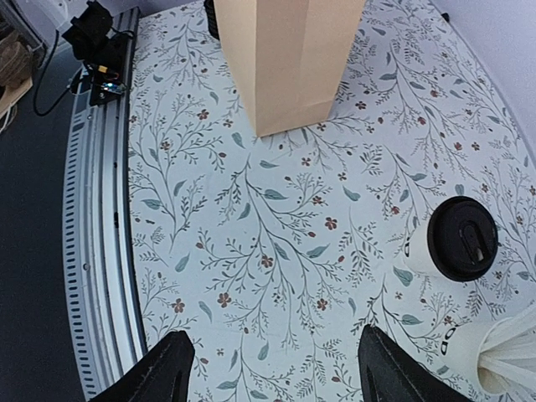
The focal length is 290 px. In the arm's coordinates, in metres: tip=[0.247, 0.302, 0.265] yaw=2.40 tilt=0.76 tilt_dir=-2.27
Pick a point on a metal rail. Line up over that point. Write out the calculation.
Metal rail: pixel (96, 252)
Spot straight below the gripper: (282, 306)
Gap right in the image ≈ -0.274 m
Gap up in the image ≈ 0.068 m
Image right, in the arm's axes = (cos(yaw), sin(yaw)) = (cos(2.40), sin(2.40)) = (-0.737, 0.675)
Image up, in the arm's axes = (-sin(yaw), cos(yaw)) = (-0.675, -0.737)
Move = gap right × image right + gap up × image up = -0.274 × (-0.737, 0.675) + 0.068 × (-0.675, -0.737) = (0.156, -0.235) m
Target = tip + move = (0.247, 0.302) + (0.156, -0.235) = (0.403, 0.067) m
Distance to move = √(0.156² + (-0.235)²) = 0.282 m
Lined up before the move (within 0.02 m)? 0.282 ≥ 0.02, so no
